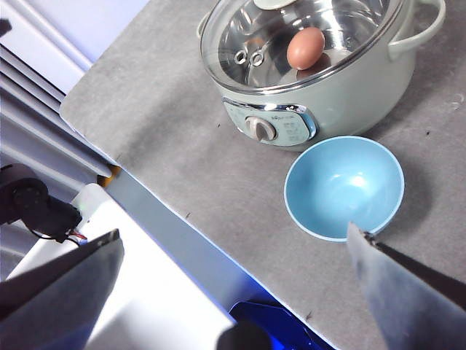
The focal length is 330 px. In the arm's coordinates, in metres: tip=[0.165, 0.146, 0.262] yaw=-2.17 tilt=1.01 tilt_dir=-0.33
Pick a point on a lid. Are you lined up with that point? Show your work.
Lid: at (246, 38)
Going straight down, the gripper lands at: (335, 330)
Gap right in the image ≈ -0.049 m
Gap up in the image ≈ 0.348 m
Image right, in the arm's axes = (cos(yaw), sin(yaw)) = (cos(-2.17), sin(-2.17)) = (-0.564, -0.826)
Image up, in the arm's axes = (-sin(yaw), cos(yaw)) = (0.826, -0.564)
Move = gap right · image right + gap up · image up = -0.049 · (-0.564, -0.826) + 0.348 · (0.826, -0.564) = (0.315, -0.156) m
Goal = tip + move = (0.165, 0.146) + (0.315, -0.156) = (0.480, -0.010) m
Length of the move = √(0.315² + (-0.156)²) = 0.352 m
Lined up (within 0.02 m)? 0.352 ≥ 0.02, so no
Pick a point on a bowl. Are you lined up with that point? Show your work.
Bowl: at (346, 179)
Going straight down, the gripper lands at: (335, 330)
Gap right in the image ≈ 0.040 m
Gap up in the image ≈ 0.157 m
Image right, in the arm's axes = (cos(yaw), sin(yaw)) = (cos(-2.17), sin(-2.17)) = (-0.564, -0.826)
Image up, in the arm's axes = (-sin(yaw), cos(yaw)) = (0.826, -0.564)
Move = gap right · image right + gap up · image up = 0.040 · (-0.564, -0.826) + 0.157 · (0.826, -0.564) = (0.107, -0.122) m
Goal = tip + move = (0.165, 0.146) + (0.107, -0.122) = (0.272, 0.024) m
Length of the move = √(0.107² + (-0.122)²) = 0.162 m
Lined up (within 0.02 m)? 0.162 ≥ 0.02, so no
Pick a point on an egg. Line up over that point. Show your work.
Egg: at (304, 49)
Going straight down, the gripper lands at: (335, 330)
Gap right in the image ≈ 0.024 m, after correcting for the viewing angle (in raw pixels, the point is left of the landing spot)
Gap up in the image ≈ 0.306 m
Image right, in the arm's axes = (cos(yaw), sin(yaw)) = (cos(-2.17), sin(-2.17)) = (-0.564, -0.826)
Image up, in the arm's axes = (-sin(yaw), cos(yaw)) = (0.826, -0.564)
Move = gap right · image right + gap up · image up = 0.024 · (-0.564, -0.826) + 0.306 · (0.826, -0.564) = (0.239, -0.192) m
Goal = tip + move = (0.165, 0.146) + (0.239, -0.192) = (0.404, -0.046) m
Length of the move = √(0.239² + (-0.192)²) = 0.307 m
Lined up to begin with (within 0.02 m)? 0.307 ≥ 0.02, so no
